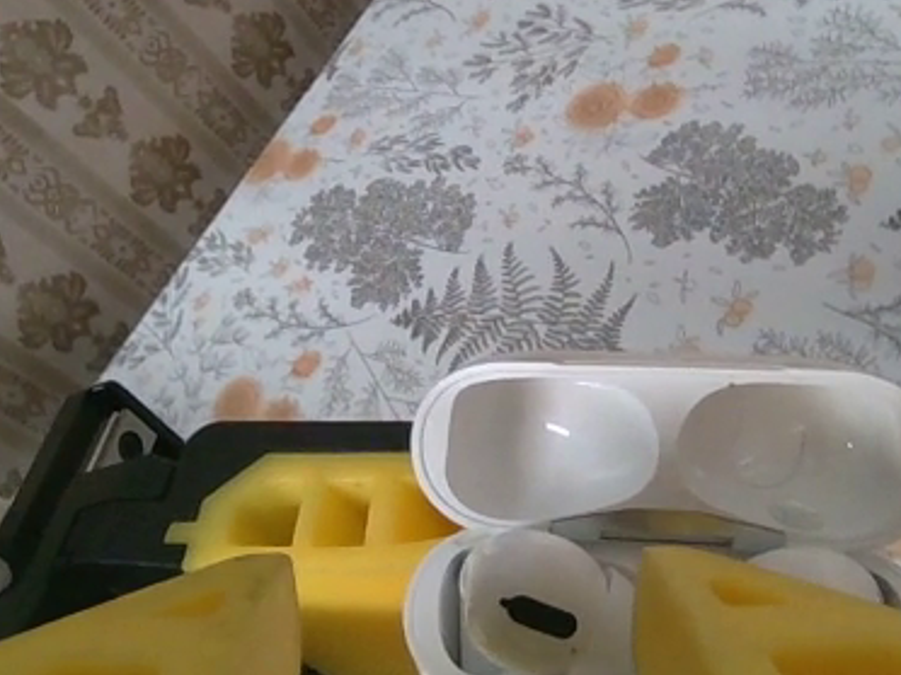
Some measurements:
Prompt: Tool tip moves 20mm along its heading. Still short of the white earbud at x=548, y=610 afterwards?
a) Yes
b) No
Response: b

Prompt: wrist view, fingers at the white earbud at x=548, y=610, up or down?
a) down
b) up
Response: a

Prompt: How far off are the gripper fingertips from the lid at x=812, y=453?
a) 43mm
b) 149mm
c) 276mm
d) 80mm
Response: a

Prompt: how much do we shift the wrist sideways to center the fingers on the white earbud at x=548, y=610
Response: Right: 9mm

